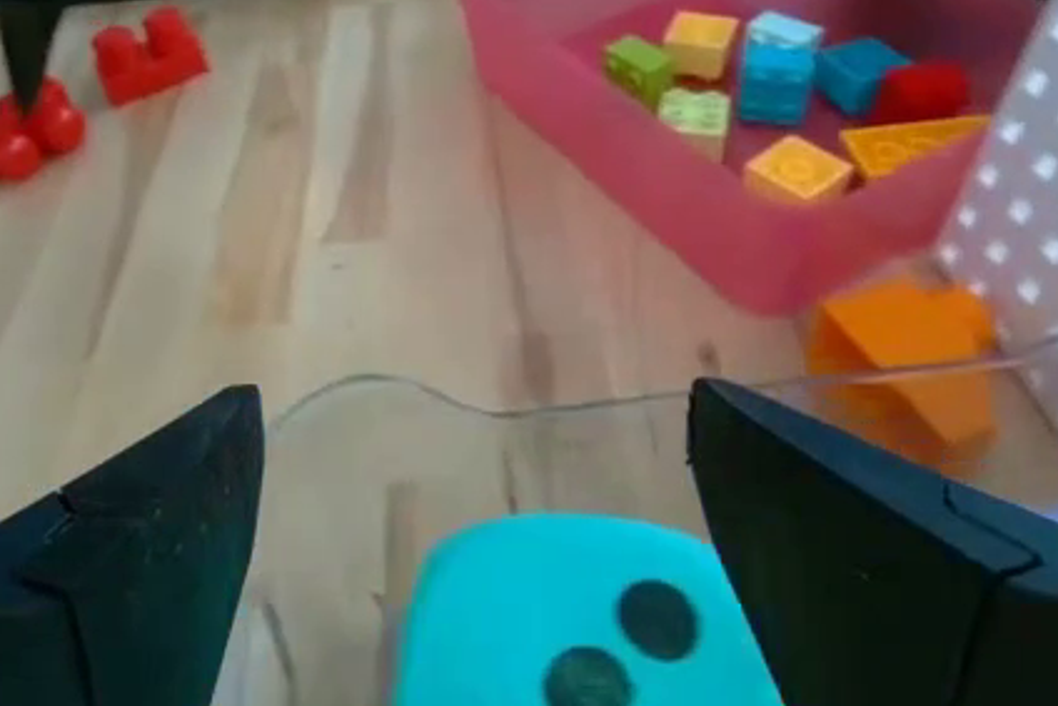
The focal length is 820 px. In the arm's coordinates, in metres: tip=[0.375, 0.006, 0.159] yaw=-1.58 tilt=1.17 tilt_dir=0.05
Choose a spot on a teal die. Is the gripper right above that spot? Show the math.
Teal die: pixel (585, 624)
Where the gripper would land: (533, 678)
Error right in the picture ≈ 0.012 m
Error up in the picture ≈ 0.010 m
Picture right, in the arm's axes = (cos(yaw), sin(yaw)) = (cos(-1.58), sin(-1.58)) = (-0.009, -1.000)
Picture up, in the arm's axes = (-sin(yaw), cos(yaw)) = (1.000, -0.009)
Move = error right × picture right + error up × picture up = 0.012 × (-0.009, -1.000) + 0.010 × (1.000, -0.009) = (0.010, -0.012) m
Target = tip + move = (0.375, 0.006) + (0.010, -0.012) = (0.385, -0.006) m
Distance to move = √(0.010² + (-0.012)²) = 0.016 m
Lined up (within 0.02 m)? 0.016 < 0.02, so yes
